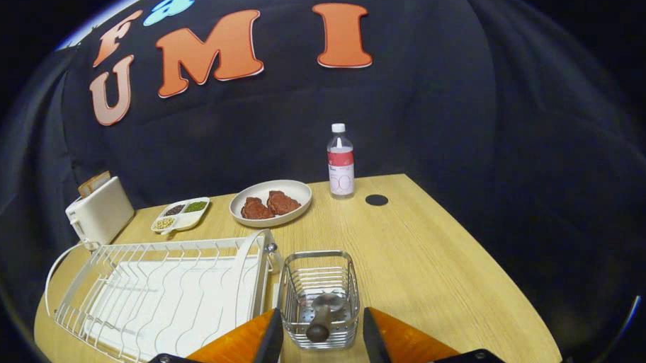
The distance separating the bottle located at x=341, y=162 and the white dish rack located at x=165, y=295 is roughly 16.7in.
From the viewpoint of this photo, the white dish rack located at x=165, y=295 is 9.5in away.
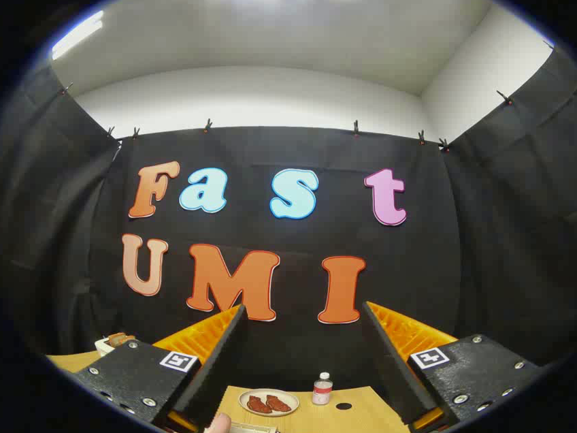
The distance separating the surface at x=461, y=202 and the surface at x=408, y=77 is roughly 71.4in.
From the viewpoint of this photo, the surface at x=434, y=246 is 29.2in away.
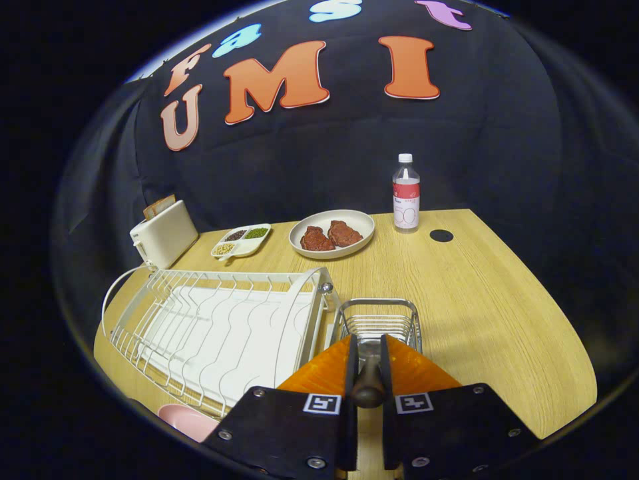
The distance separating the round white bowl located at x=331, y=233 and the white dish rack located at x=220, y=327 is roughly 11.8in.
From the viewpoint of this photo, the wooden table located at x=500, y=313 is 7.5in away.
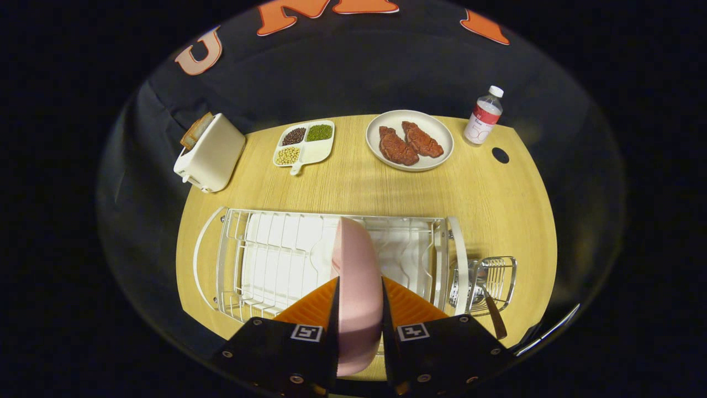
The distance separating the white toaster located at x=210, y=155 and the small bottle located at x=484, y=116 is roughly 23.8in.
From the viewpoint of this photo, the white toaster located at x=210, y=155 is 11.9in away.
